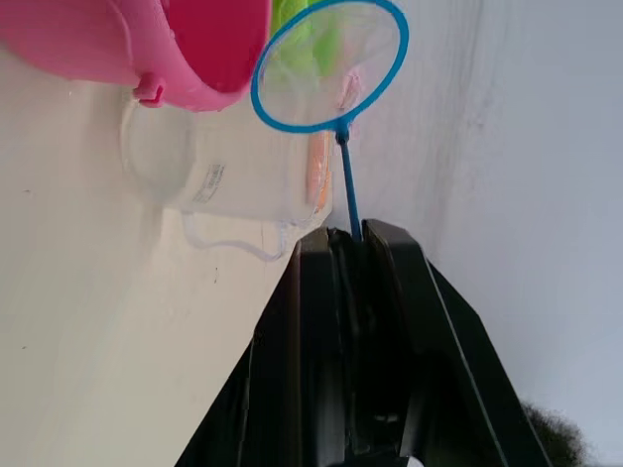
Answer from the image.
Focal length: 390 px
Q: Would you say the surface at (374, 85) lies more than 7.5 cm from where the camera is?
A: yes
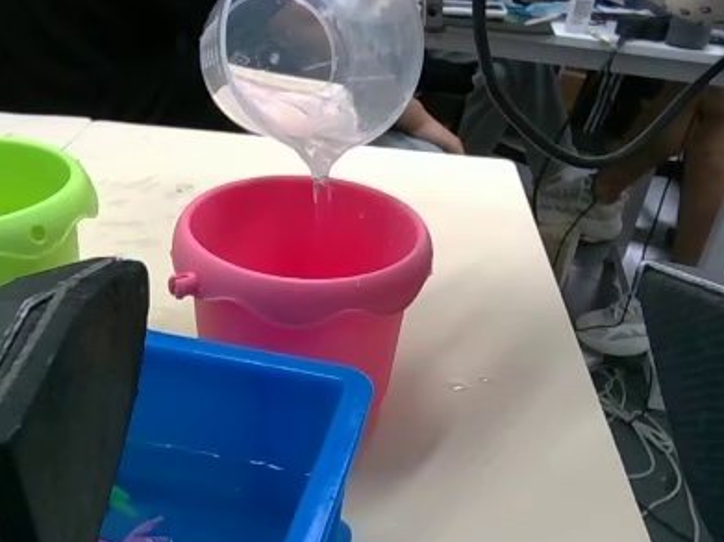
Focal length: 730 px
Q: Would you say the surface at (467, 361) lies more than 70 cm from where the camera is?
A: no
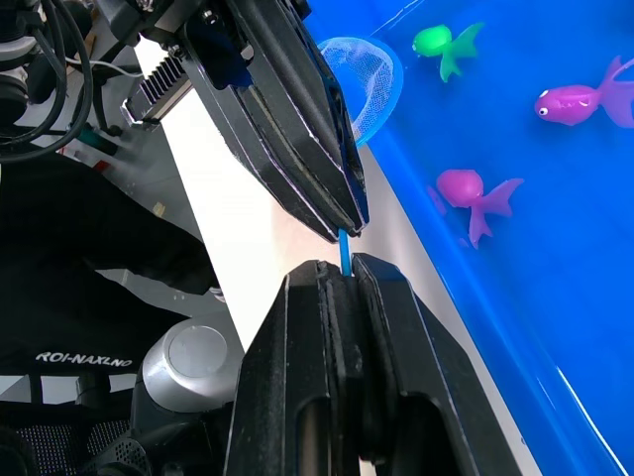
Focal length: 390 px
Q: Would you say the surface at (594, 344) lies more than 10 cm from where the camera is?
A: yes
